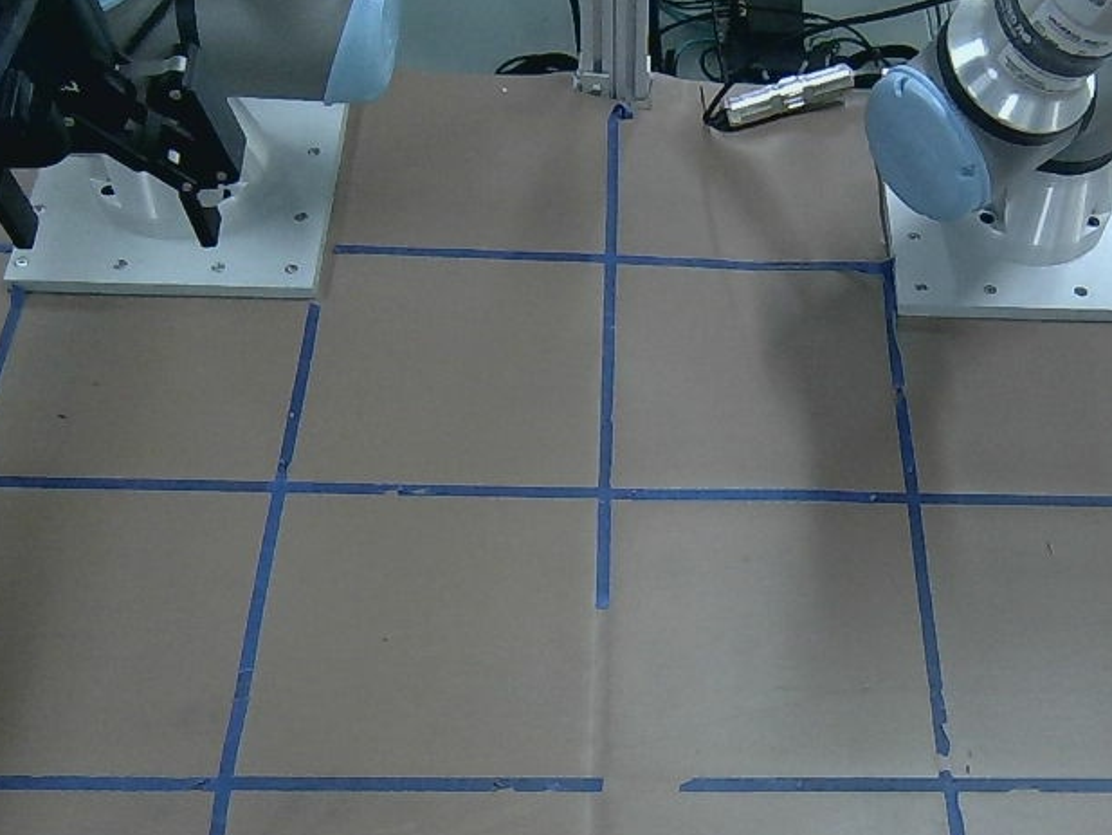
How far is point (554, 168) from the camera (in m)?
1.147
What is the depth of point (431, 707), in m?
0.873
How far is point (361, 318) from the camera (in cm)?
104.3
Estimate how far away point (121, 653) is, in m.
0.882
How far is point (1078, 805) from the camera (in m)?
0.862
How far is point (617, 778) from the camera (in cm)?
85.8
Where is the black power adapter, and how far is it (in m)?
(772, 6), 2.273 m
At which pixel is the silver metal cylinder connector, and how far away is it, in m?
(822, 87), 1.194 m
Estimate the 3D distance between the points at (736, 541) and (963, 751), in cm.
22.9
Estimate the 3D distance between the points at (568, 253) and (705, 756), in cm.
48.2
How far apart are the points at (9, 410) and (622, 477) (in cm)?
48.4
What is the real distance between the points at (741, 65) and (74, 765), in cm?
179.4
